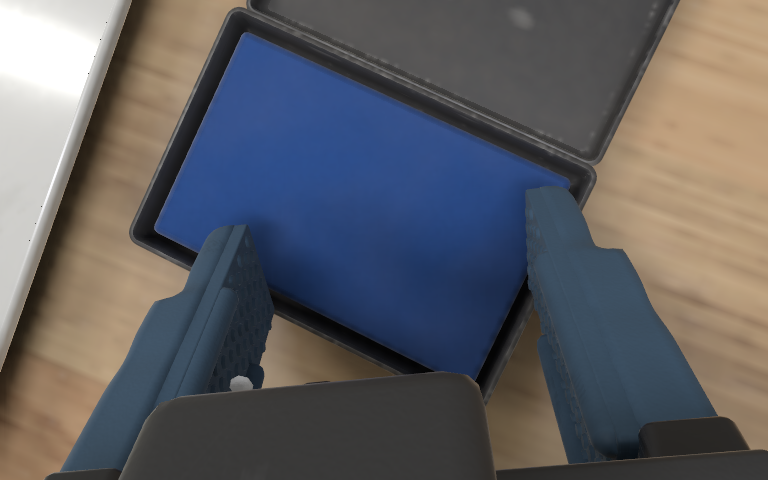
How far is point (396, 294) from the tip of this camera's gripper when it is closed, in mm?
15

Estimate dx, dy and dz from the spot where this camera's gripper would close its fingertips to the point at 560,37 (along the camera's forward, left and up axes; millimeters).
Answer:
(16, -48, 60)

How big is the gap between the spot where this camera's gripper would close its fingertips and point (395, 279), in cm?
1.2

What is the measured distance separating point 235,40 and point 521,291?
0.109 metres

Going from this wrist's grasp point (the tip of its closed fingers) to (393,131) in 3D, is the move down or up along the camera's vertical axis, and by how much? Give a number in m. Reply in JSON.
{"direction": "up", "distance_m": 0.033}

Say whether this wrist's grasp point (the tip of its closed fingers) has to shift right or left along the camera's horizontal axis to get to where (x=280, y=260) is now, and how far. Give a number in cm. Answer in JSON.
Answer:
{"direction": "left", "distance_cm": 3.1}

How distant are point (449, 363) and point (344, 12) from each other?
105mm

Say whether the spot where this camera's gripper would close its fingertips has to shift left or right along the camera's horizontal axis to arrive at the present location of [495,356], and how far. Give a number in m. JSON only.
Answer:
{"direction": "right", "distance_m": 0.029}

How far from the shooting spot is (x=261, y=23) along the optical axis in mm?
170

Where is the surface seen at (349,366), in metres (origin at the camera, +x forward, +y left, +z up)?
(0.183, 0.010, -0.037)

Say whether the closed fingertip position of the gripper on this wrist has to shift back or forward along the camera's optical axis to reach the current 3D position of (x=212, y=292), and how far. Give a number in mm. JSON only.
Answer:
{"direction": "back", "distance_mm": 28}

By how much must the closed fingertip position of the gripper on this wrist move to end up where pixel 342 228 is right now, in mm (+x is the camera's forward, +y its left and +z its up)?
(11, 13, 6)

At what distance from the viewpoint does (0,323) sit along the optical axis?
0.175 metres

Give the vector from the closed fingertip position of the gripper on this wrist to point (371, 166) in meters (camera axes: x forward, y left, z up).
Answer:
(0.010, 0.005, 0.023)

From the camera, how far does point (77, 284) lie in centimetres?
19.2

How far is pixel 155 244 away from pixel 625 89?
138mm

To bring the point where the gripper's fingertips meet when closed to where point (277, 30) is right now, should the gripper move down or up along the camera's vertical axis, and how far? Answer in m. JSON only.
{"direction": "up", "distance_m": 0.061}

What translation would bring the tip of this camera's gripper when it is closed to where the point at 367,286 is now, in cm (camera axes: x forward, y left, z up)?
(1.0, 0.6, -0.9)

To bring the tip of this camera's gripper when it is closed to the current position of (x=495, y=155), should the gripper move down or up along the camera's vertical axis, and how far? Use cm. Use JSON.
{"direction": "up", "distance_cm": 2.6}

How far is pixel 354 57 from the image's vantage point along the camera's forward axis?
0.174 m
